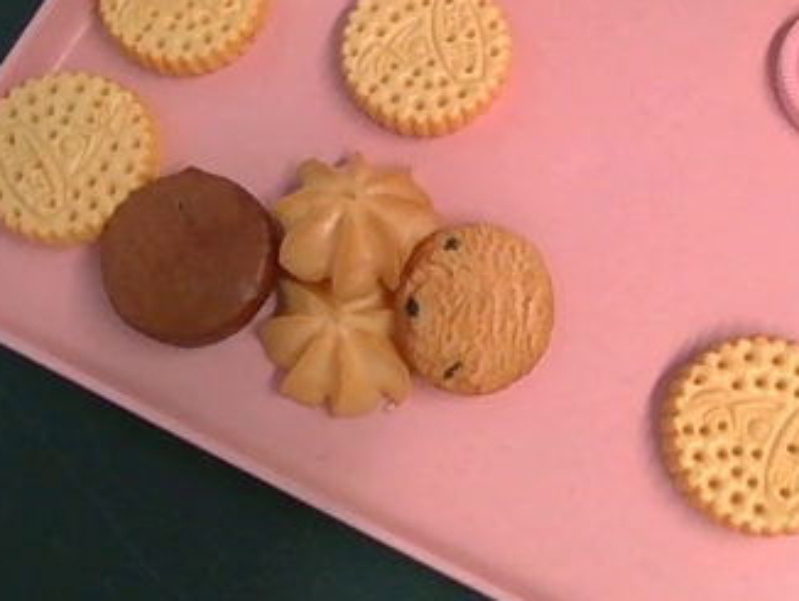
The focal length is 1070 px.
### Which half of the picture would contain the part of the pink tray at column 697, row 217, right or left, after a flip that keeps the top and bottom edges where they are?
left

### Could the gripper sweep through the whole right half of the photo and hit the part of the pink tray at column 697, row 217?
yes

